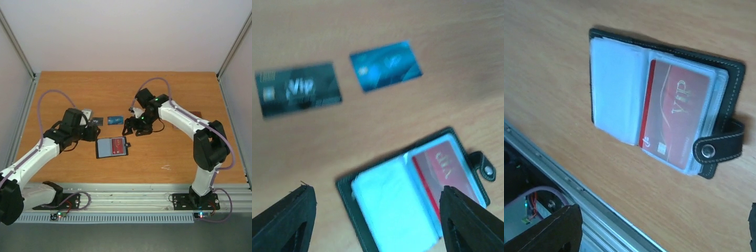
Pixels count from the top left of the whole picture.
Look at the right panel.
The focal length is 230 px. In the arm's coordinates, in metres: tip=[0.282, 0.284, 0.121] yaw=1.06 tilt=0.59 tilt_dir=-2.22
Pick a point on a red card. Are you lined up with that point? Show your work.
Red card: pixel (677, 112)
Going straight down, the gripper lands at: (733, 146)
Offset right in the image ≈ -0.050 m
Offset up in the image ≈ 0.016 m
Image right, in the arm's axes = (cos(yaw), sin(yaw)) = (cos(1.06), sin(1.06)) = (0.489, 0.872)
Image up, in the arm's axes = (-sin(yaw), cos(yaw)) = (-0.872, 0.489)
Move = offset right · image right + offset up · image up = -0.050 · (0.489, 0.872) + 0.016 · (-0.872, 0.489) = (-0.038, -0.036) m
New position = tip + move = (0.282, 0.284) + (-0.038, -0.036) = (0.244, 0.248) m
Length of the move = √((-0.038)² + (-0.036)²) = 0.052 m
Lined up (within 0.02 m)? 0.052 ≥ 0.02, so no
